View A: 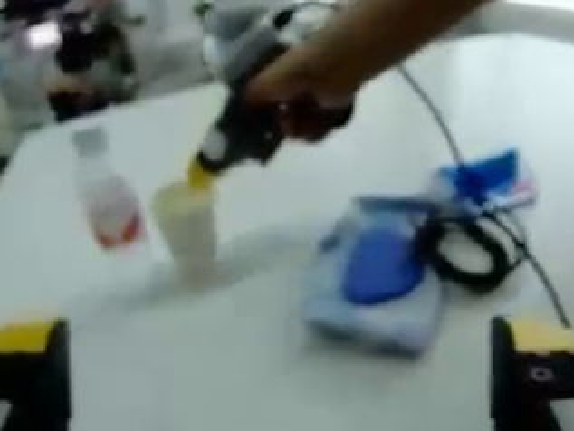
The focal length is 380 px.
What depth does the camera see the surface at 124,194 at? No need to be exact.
About 33 centimeters from the camera.

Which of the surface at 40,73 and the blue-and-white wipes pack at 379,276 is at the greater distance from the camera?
the surface at 40,73

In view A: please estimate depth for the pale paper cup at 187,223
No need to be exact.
36 centimeters, roughly.

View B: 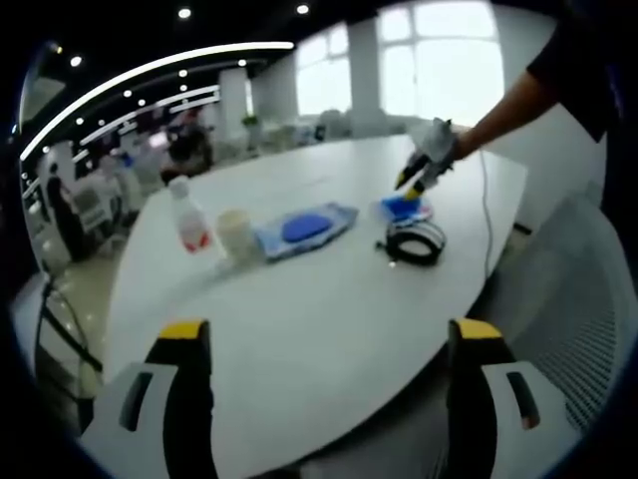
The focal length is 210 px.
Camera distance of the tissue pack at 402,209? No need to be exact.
46 centimeters, roughly.

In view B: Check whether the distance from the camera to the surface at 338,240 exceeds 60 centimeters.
No.

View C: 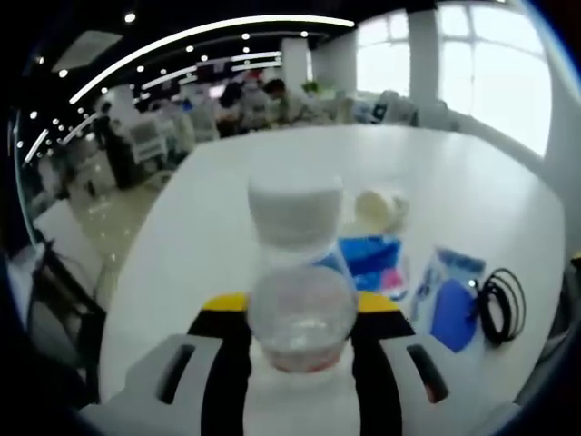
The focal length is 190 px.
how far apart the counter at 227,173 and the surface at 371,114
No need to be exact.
Roughly 258 centimeters in a straight line.

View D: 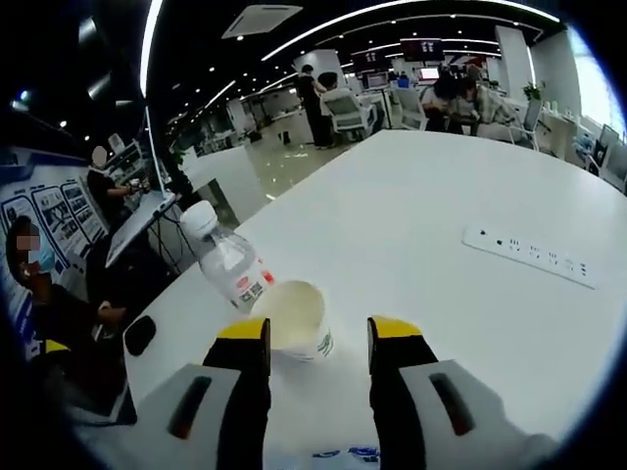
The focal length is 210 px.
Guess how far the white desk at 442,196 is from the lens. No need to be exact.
Roughly 36 centimeters.

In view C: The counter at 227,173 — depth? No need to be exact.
It's 52 centimeters away.

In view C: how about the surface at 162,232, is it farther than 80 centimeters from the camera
No.

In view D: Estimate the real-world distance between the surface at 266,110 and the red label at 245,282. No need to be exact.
About 576 centimeters.

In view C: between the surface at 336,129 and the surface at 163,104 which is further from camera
That would be the surface at 163,104.

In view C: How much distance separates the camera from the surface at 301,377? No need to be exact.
14 centimeters from the camera.

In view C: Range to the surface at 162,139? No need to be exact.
Depth: 184 centimeters.

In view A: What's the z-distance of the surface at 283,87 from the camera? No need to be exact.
Close to 30 centimeters.

